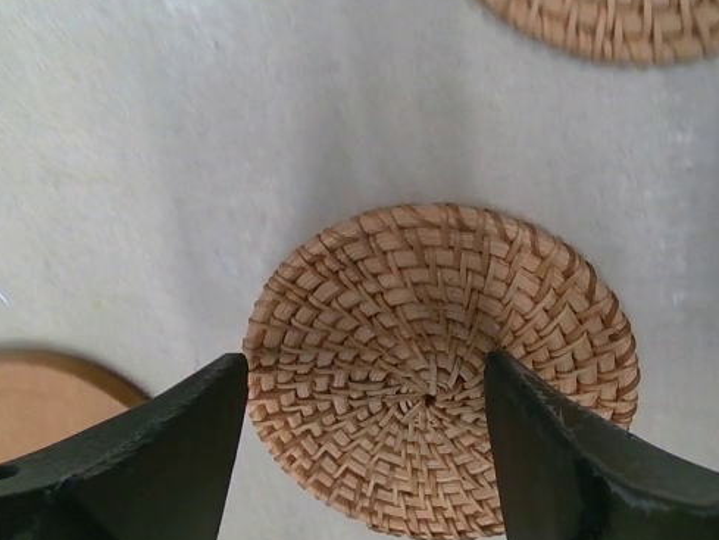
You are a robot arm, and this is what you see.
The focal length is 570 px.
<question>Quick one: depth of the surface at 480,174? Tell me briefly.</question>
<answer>Looks like 13.4 cm.</answer>
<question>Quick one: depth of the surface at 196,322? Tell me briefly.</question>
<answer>Looks like 16.4 cm.</answer>
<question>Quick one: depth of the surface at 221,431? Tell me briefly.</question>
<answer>Looks like 12.6 cm.</answer>
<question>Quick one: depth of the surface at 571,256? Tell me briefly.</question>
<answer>Looks like 13.6 cm.</answer>
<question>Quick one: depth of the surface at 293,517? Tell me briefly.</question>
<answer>Looks like 18.8 cm.</answer>
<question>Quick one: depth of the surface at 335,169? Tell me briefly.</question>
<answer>Looks like 14.0 cm.</answer>
